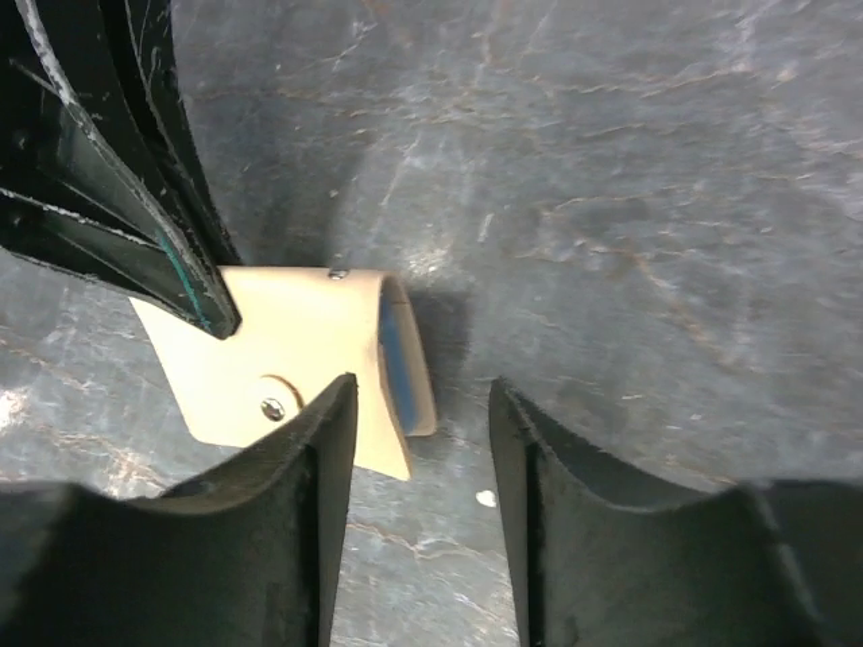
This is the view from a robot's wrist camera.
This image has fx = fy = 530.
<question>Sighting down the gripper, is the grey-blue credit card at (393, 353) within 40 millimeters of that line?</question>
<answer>Yes</answer>
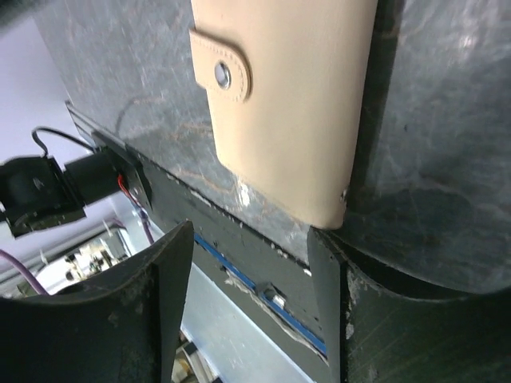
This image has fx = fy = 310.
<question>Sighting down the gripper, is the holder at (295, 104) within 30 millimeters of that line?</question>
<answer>No</answer>
